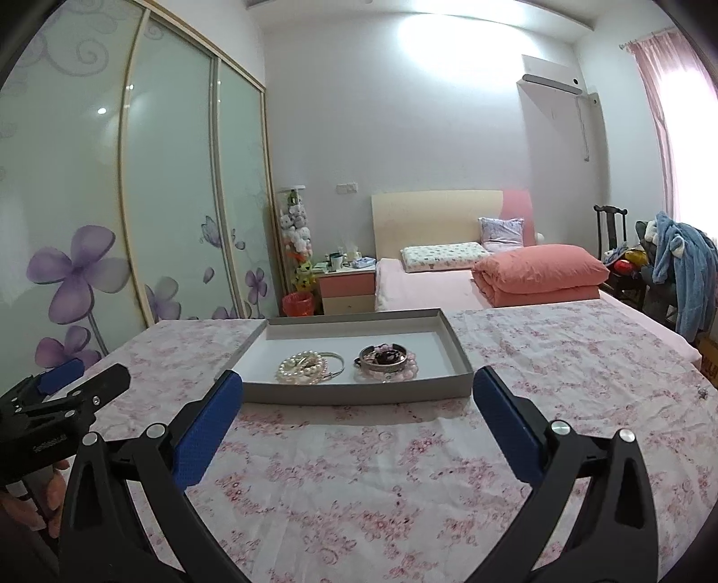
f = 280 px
The nearer to the camera, of point (397, 463) and point (230, 279), is point (397, 463).
From the camera's viewpoint, the closer of point (447, 411) and point (352, 261) is point (447, 411).
The camera is separated from point (470, 286) by 1.5 m.
Point (182, 142) appears at a camera distance of 1.1 m.
The camera depth at point (420, 281) is 1.7 m.
The segment joining point (230, 279) and point (182, 142) has a length of 0.9 m.
